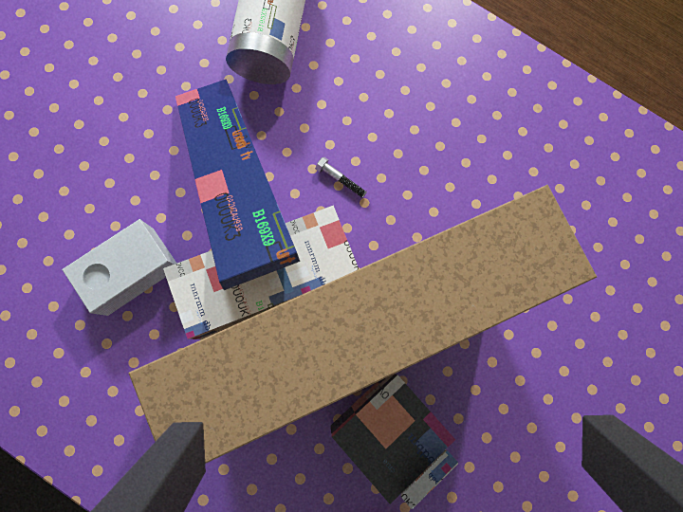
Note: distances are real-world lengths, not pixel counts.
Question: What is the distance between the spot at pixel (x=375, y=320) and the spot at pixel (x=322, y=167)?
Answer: ~0.231 m

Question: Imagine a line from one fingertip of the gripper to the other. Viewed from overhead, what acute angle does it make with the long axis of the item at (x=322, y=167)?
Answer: ~37°

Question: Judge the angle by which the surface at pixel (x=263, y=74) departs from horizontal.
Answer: ~90°

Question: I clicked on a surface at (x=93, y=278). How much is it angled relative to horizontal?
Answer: ~0°

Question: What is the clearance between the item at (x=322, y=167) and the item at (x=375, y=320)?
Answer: ~0.076 m

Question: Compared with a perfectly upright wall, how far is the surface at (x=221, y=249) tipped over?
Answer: ~54°

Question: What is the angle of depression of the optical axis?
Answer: ~80°

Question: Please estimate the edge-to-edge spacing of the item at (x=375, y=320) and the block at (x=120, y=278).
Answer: ~0.082 m

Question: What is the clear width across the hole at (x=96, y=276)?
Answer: ~0.021 m

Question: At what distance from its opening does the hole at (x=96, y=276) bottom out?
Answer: ~0.005 m

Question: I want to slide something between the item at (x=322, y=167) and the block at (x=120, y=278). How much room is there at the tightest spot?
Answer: ~0.148 m

